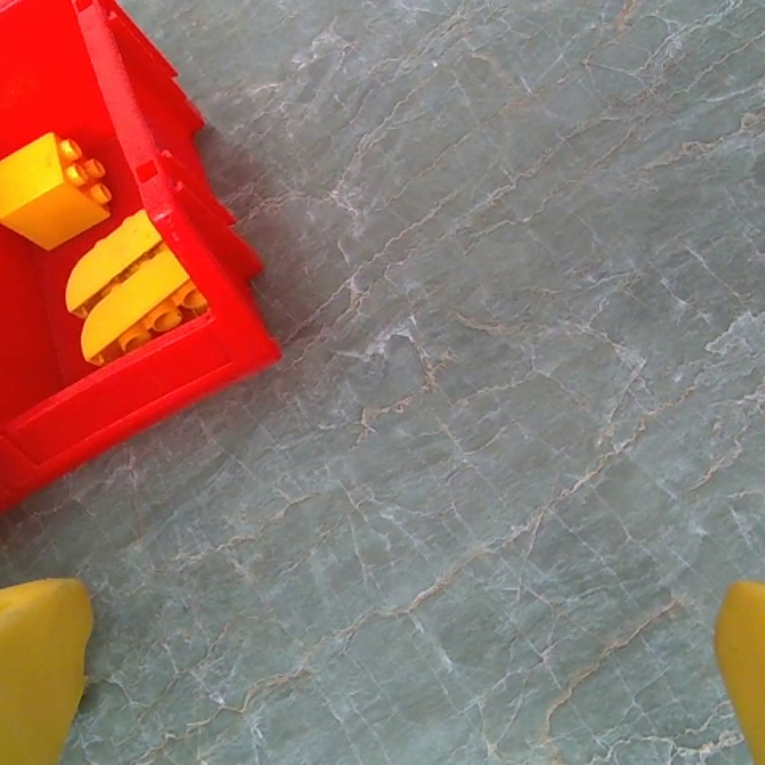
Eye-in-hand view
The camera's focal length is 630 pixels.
(1) How far apart are the jaw tips and the square block located at <51, 198>? Answer in mm.
Solution: approximately 276 millimeters
